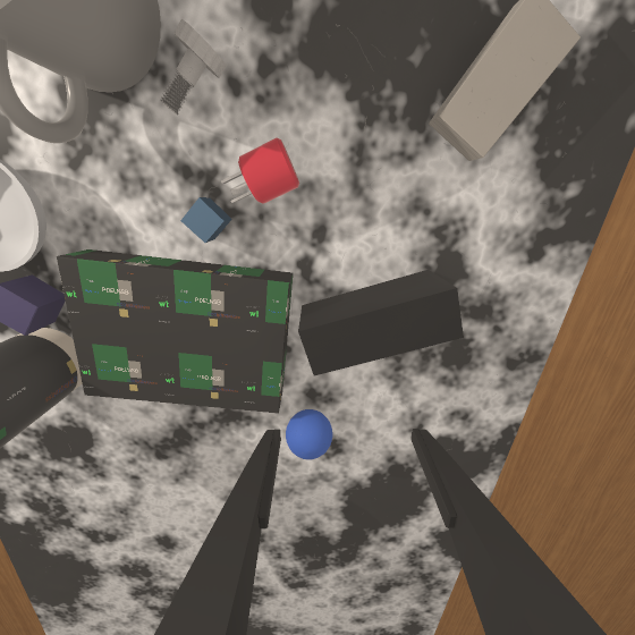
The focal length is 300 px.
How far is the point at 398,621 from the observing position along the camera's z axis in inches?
16.73

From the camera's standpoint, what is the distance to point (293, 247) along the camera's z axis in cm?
23.2

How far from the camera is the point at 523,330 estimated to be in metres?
0.258

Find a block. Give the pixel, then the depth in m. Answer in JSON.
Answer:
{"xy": [380, 321], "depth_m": 0.197}

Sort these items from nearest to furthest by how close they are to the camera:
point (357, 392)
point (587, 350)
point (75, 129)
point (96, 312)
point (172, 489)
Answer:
point (75, 129)
point (96, 312)
point (357, 392)
point (172, 489)
point (587, 350)

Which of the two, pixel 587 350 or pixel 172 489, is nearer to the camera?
pixel 172 489

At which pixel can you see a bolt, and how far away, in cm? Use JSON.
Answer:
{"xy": [191, 66], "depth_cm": 17.4}

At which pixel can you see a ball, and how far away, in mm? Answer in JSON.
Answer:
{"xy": [308, 434], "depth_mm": 252}

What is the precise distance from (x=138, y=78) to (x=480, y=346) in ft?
1.056

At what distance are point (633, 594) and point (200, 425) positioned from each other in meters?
2.410

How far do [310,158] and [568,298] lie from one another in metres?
0.237

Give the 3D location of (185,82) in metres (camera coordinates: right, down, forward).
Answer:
(-0.079, -0.141, 0.179)

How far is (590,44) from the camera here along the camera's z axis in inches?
7.33

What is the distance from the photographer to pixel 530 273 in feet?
0.786

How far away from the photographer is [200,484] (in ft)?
1.067

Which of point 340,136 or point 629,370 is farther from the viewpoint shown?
point 629,370

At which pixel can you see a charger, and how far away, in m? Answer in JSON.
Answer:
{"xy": [265, 172], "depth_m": 0.181}

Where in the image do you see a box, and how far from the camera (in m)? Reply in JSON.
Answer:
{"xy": [178, 329], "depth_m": 0.222}

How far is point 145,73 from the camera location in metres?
0.190

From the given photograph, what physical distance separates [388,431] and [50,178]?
13.73 inches

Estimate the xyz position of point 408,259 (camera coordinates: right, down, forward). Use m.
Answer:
(0.072, -0.046, 0.235)

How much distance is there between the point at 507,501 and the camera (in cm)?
123.4
